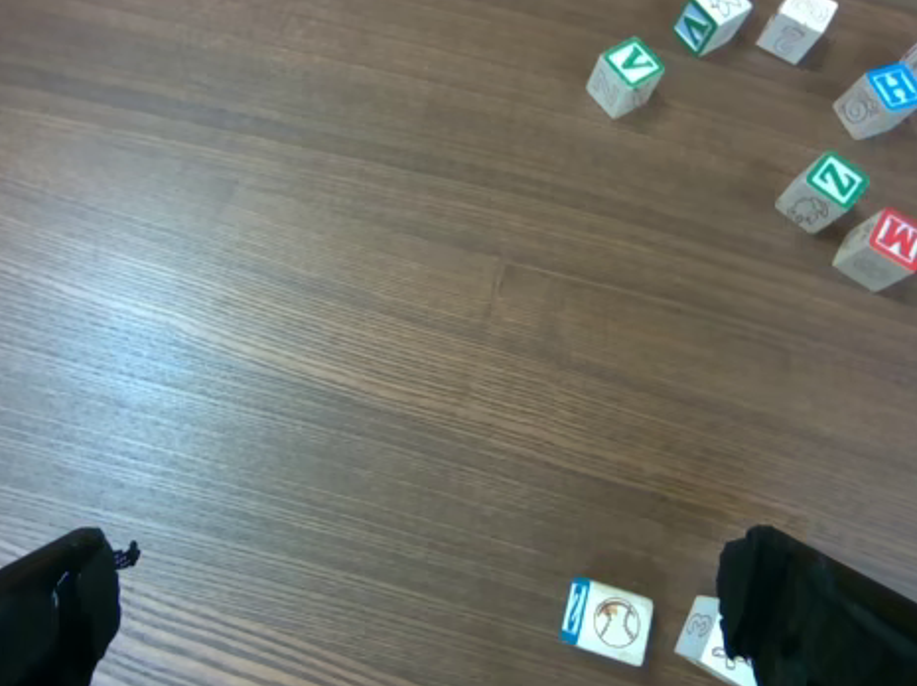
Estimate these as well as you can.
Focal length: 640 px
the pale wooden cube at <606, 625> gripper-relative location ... right 7.9 cm, down 16.8 cm and forward 12.8 cm
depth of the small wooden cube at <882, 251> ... 35.4 cm
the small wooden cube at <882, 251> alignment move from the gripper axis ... right 25.3 cm and down 4.0 cm
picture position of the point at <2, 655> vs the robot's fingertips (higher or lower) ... lower
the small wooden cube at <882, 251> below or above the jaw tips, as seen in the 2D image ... above
